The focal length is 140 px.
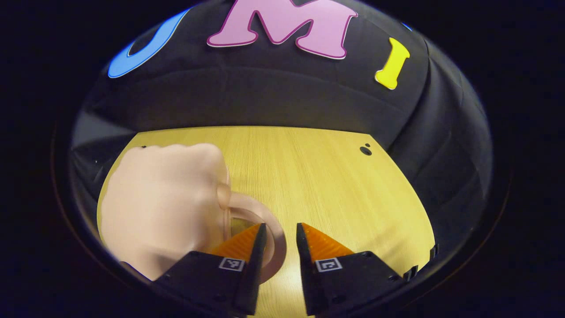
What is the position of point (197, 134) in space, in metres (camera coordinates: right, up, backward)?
(-0.285, 0.102, -0.413)

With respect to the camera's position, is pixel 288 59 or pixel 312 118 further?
pixel 312 118

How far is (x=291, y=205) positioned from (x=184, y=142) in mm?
393

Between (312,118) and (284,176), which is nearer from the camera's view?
(284,176)

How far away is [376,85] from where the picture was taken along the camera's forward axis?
0.362 m

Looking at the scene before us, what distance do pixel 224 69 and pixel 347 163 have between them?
0.477 m

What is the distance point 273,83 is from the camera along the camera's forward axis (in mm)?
342

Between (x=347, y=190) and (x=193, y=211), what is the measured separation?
346mm

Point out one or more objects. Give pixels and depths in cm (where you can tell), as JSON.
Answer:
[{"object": "wooden table", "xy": [335, 185], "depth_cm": 34.7}, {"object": "pale pink suitcase", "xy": [163, 207]}]

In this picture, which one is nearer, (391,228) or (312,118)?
(391,228)

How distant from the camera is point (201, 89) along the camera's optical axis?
302 mm

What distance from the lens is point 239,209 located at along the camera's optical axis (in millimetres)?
155

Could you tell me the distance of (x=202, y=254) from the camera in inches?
2.38

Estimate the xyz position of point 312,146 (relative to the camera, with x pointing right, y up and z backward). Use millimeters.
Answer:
(99, 54, -450)

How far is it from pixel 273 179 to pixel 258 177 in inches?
1.53

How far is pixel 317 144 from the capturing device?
46.1 centimetres

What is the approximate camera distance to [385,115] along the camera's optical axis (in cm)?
49.1

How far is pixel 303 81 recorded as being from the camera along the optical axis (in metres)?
0.347
